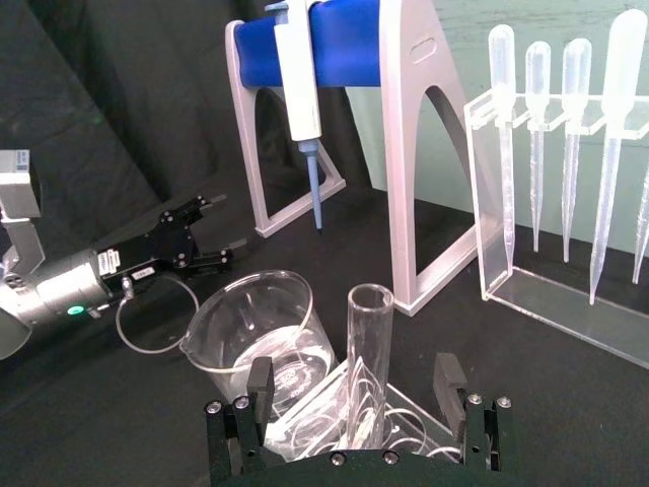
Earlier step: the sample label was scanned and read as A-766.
Which one is deeper in the image, the spot at pixel (534, 197) or the spot at pixel (248, 259)? Answer in a sentence.
Of the two, the spot at pixel (248, 259) and the spot at pixel (534, 197), the farther is the spot at pixel (248, 259).

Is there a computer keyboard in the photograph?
No, there is not.

How far apart are the test tube at (367, 335) and the spot at pixel (368, 202) in real space, point to point? Answer in a sentence.
Taking depth into account, the test tube at (367, 335) and the spot at pixel (368, 202) are 0.442 metres apart.

Is the distance from the camera to the test tube at (367, 335) greater than the distance to the spot at pixel (394, 65)? True or false?
false

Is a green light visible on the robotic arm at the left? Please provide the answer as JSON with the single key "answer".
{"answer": "yes"}

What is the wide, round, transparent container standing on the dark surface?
It is a glass beaker.

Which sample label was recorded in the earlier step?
The recorded sample label was A-766.

